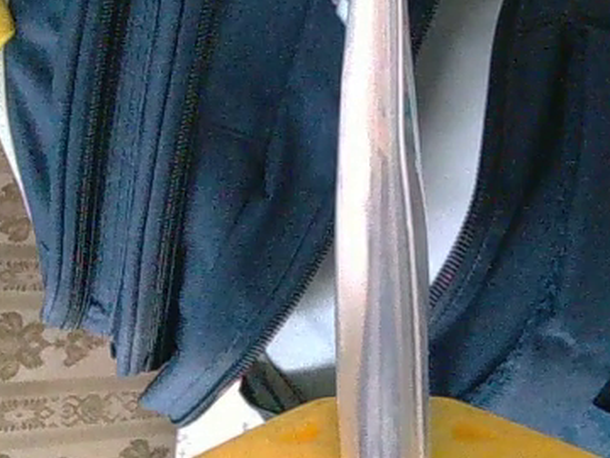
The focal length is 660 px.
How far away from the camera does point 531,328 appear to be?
0.169 metres

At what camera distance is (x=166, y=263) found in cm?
22.1

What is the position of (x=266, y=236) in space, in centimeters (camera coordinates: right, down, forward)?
(-1.2, 0.2, 21.5)

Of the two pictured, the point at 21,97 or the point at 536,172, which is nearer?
the point at 536,172

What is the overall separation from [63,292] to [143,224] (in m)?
0.051

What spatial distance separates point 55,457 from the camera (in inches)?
29.12

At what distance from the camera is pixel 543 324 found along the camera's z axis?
166 mm

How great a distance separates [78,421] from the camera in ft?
2.464

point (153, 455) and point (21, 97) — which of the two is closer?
point (21, 97)

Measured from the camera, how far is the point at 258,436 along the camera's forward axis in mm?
83

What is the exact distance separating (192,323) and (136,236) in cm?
3.5

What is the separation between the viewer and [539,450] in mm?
74

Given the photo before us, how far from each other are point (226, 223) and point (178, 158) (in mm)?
27

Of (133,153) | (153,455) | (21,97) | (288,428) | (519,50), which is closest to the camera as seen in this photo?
(288,428)

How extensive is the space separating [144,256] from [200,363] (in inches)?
1.64

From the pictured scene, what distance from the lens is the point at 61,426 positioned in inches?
29.27

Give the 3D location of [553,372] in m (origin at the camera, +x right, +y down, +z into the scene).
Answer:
(0.067, 0.039, 0.175)

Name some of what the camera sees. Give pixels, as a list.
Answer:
- flat white printed packet (383, 112)
